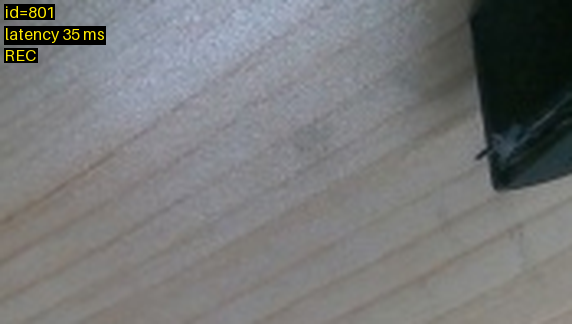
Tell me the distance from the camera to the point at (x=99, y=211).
Around 0.111 meters.
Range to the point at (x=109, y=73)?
Around 0.104 meters.
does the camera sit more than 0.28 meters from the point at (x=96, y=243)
No.
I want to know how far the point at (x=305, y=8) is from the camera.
Around 0.103 meters.
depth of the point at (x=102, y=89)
Around 0.104 meters.
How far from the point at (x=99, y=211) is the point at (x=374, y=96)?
Around 0.046 meters.
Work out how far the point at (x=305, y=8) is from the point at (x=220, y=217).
Around 0.035 meters.
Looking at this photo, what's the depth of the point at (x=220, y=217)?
Around 0.114 meters.
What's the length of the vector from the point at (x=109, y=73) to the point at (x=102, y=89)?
Around 0.003 meters.
